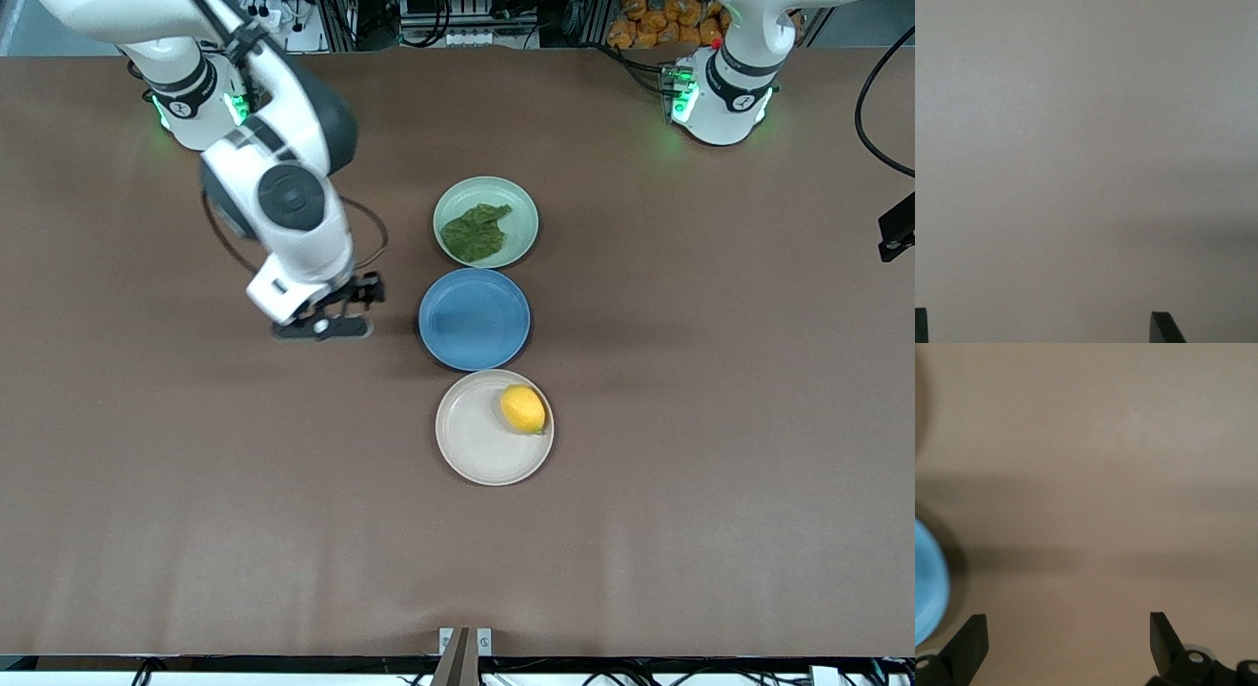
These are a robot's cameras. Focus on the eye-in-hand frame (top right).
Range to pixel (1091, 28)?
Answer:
Roughly 58.9 centimeters from the viewpoint.
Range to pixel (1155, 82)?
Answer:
Roughly 59.8 centimeters from the viewpoint.
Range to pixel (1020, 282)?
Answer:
Roughly 62.9 centimeters from the viewpoint.
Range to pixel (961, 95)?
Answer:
Roughly 59.7 centimeters from the viewpoint.
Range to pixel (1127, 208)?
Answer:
Roughly 61.8 centimeters from the viewpoint.
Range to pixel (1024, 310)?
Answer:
Roughly 63.4 centimeters from the viewpoint.
